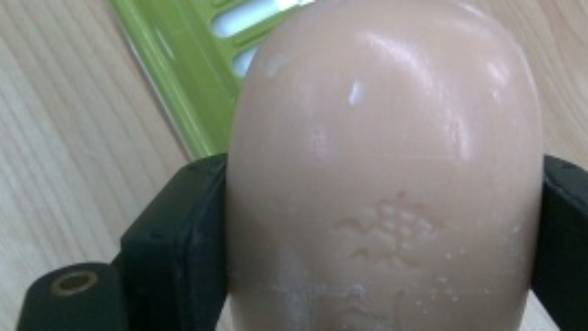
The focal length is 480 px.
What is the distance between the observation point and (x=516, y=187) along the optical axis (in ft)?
0.249

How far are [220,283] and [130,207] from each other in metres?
0.117

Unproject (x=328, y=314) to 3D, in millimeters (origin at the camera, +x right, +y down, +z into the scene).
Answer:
(6, 25, 79)

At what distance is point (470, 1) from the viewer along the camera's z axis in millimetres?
198

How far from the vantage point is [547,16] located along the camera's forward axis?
19.6 cm

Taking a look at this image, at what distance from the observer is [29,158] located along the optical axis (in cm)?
19.6

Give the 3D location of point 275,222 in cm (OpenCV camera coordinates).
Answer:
(-0.3, 0.9, 8.0)

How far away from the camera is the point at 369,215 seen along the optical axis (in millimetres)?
75

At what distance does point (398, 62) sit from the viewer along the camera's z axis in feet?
0.240

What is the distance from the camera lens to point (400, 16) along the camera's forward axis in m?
0.076

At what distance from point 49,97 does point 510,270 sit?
0.183 metres

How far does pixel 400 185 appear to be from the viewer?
0.241 ft

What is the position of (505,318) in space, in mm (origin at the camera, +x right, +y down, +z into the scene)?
(37, 27, 80)

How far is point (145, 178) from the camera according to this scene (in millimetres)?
194

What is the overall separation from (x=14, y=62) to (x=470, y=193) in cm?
19.1

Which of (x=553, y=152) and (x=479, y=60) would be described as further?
(x=553, y=152)

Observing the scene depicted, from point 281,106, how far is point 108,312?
0.126 ft

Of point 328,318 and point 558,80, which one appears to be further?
point 558,80

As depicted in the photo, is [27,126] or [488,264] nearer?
[488,264]

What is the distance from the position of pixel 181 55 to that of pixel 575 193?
14.3 cm

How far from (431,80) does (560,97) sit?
0.504 feet
